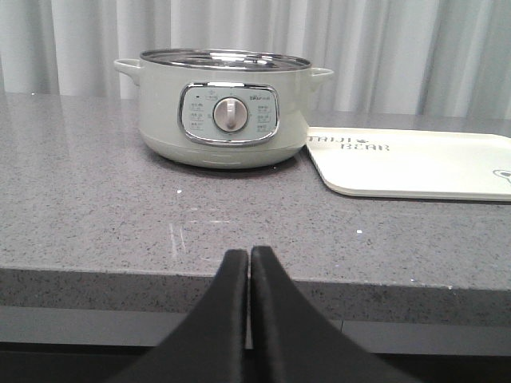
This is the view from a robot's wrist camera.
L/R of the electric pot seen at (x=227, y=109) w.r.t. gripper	left
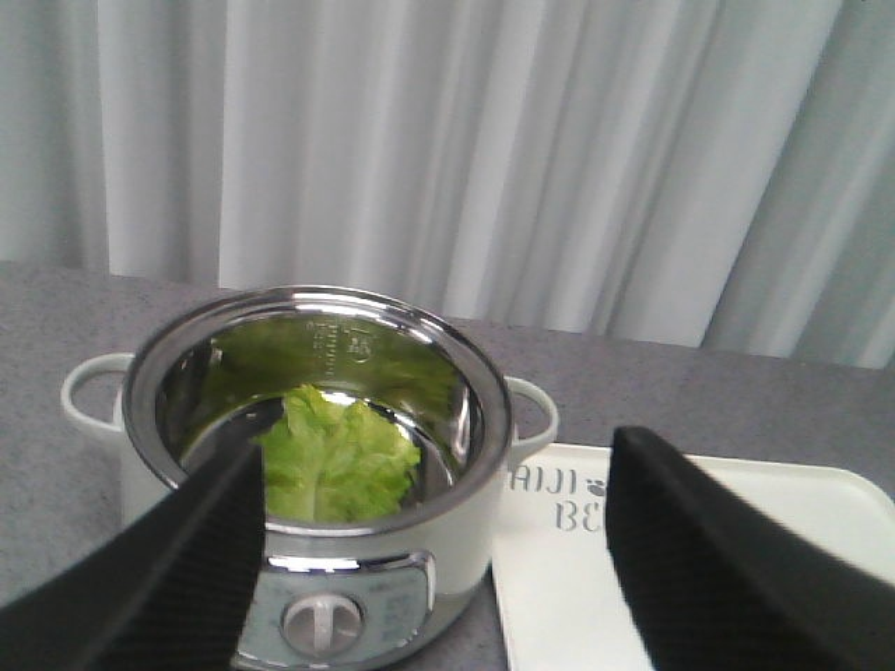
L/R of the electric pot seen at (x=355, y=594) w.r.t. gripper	left
